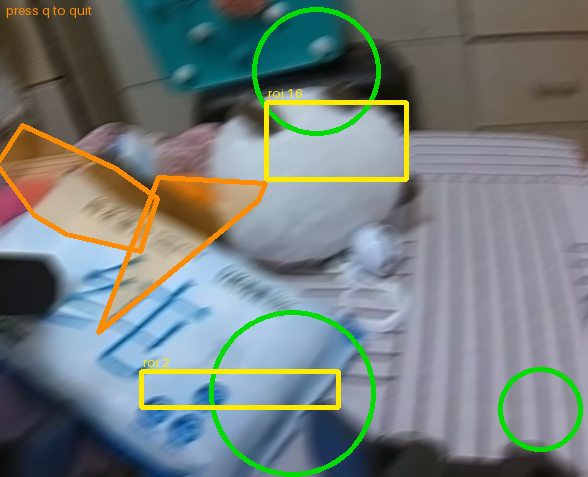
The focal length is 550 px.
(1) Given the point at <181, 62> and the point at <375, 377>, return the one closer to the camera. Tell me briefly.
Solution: Closer: the point at <375, 377>
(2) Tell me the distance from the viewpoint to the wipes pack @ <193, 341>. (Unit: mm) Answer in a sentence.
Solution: The camera is 150mm from the wipes pack @ <193, 341>.
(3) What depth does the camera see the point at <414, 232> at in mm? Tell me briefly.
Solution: Close to 239mm.
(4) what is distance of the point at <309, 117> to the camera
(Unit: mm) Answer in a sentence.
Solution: The point at <309, 117> sits about 207mm away.
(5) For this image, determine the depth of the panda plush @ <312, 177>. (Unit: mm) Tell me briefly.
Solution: 206mm or so.
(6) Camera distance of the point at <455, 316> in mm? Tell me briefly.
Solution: Depth: 193mm.
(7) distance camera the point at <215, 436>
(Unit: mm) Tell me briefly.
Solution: 140mm.
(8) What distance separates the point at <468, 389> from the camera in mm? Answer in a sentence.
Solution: I'd estimate 165mm.
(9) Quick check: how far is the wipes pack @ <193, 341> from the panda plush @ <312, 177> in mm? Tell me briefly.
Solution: 83mm or so.
